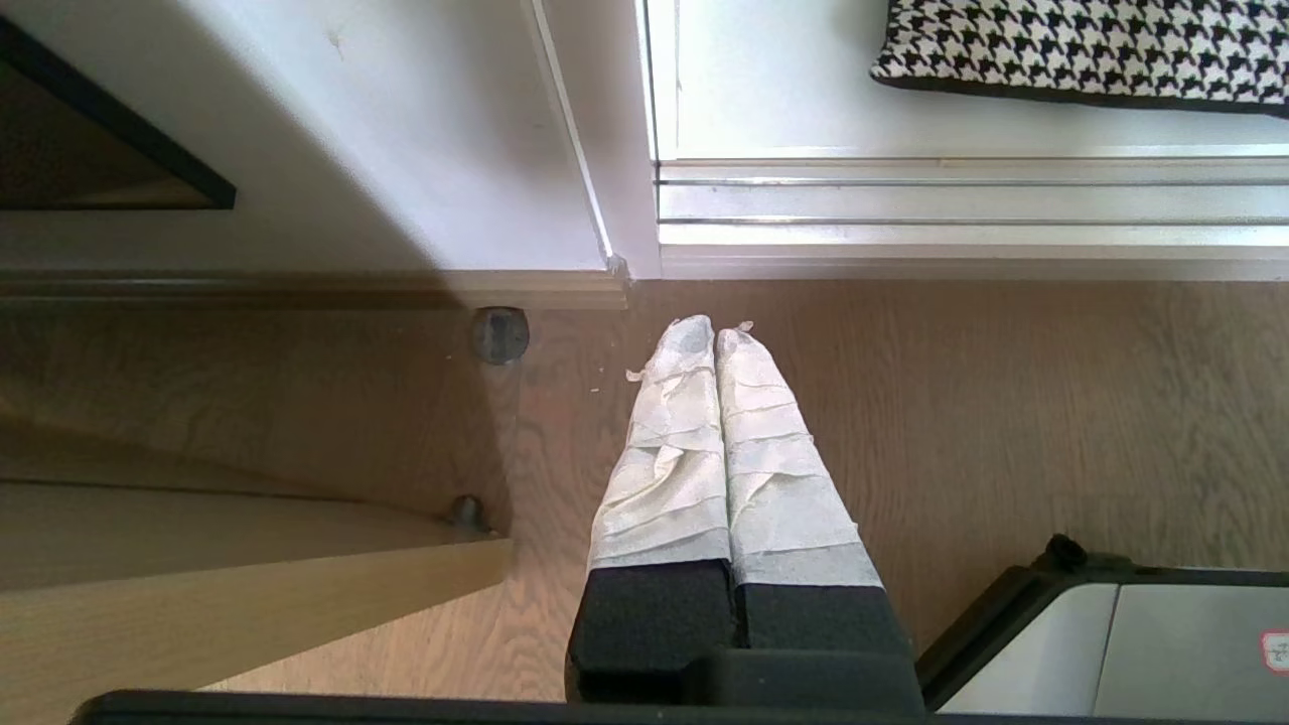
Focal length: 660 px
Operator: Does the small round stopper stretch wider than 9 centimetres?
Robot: no
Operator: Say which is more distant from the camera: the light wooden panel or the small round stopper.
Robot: the small round stopper
